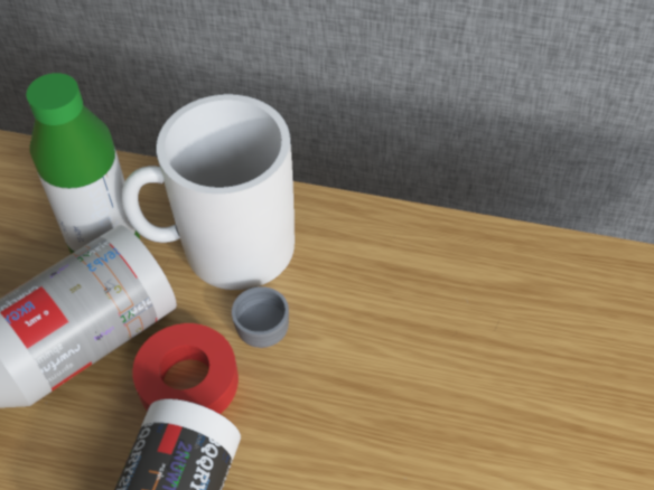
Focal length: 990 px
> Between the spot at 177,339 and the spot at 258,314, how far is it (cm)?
6
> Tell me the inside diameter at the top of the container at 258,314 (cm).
3
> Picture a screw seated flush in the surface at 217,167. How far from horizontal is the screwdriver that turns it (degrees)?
2
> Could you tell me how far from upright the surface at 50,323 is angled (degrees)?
60
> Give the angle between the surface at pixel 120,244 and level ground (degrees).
6
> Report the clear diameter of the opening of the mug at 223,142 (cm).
7
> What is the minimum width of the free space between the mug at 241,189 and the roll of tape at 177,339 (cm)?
4
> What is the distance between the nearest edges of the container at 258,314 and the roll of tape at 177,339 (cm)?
1
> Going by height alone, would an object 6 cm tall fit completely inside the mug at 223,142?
yep
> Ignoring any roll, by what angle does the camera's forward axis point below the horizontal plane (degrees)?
54
